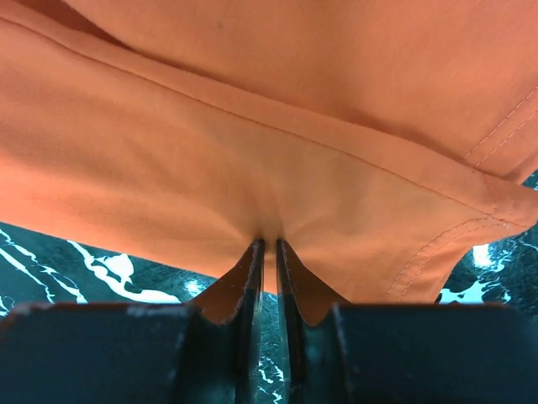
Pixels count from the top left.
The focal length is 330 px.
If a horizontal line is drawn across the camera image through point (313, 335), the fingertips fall above it.
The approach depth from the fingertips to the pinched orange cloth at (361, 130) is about 13mm.
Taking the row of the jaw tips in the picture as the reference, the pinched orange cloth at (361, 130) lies above it.
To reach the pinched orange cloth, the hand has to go right.
